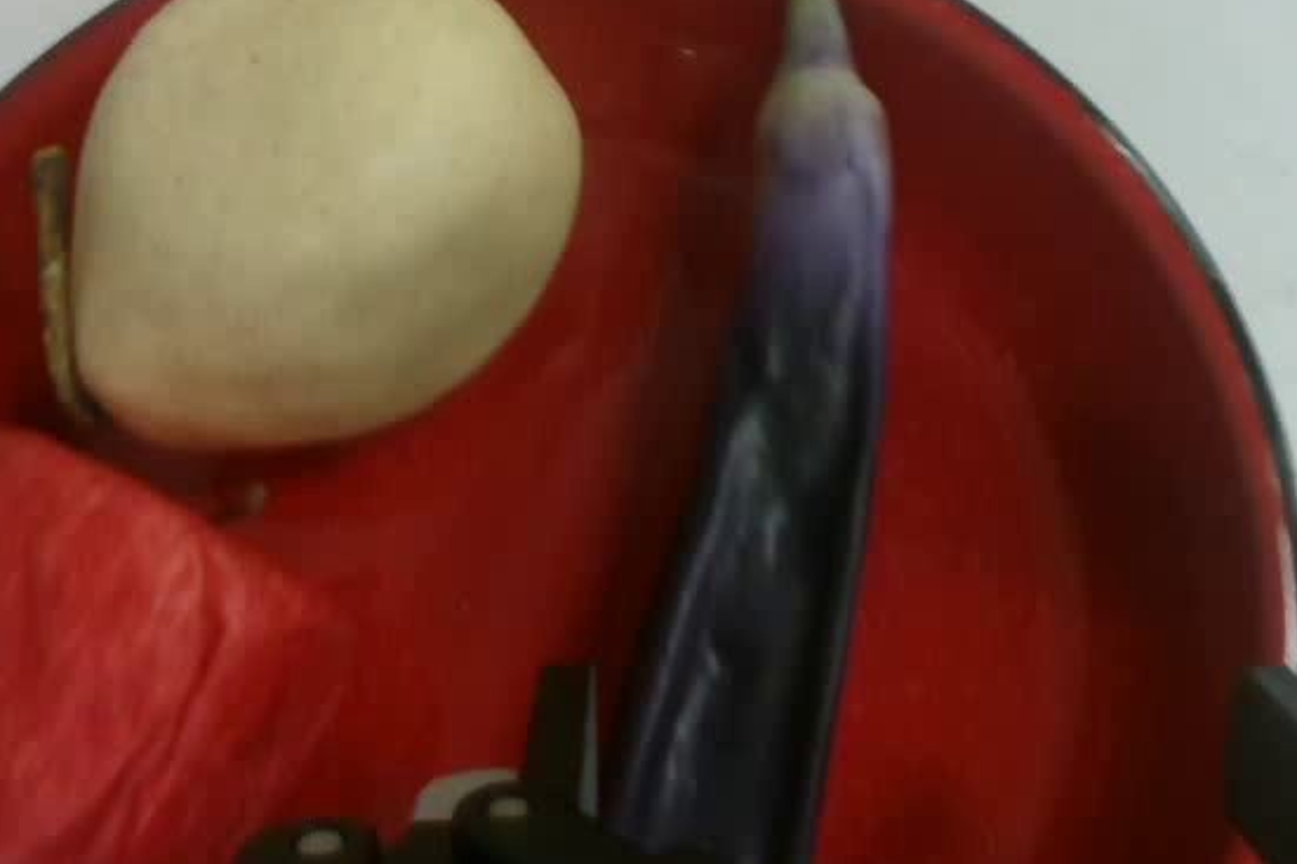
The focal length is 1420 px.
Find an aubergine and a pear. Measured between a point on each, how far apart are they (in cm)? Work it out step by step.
Aubergine: at (773, 488), depth ≈ 23.6 cm
Pear: at (311, 180), depth ≈ 21.0 cm
Difference across the image ≈ 8.4 cm
Depth difference = 23.6 - 21.0 = 2.6 cm
Distance = √(difference across the image² + depth difference²) = √(8.4² + 2.6²) = 8.8 cm
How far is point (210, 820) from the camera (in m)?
0.204
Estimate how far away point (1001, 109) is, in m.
0.248
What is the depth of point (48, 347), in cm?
22.8
